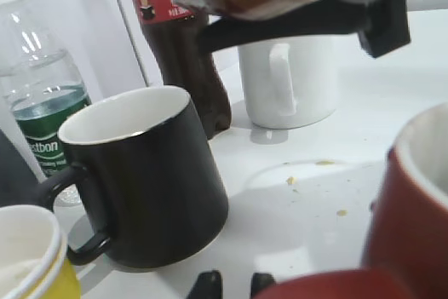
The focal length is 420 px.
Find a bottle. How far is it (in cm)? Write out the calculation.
Location: (37, 74)
Edges: (4, 93), (71, 59)
Apparent size = sqrt((71 - 4)^2 + (93 - 59)^2) = 75 px
Real size: about 5.2 cm
Depth = focal length * real size / apparent size = 420 * 5.2 / 75 = 29.1 cm
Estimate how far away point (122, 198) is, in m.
0.224
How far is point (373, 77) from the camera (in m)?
0.419
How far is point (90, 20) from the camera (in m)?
0.402
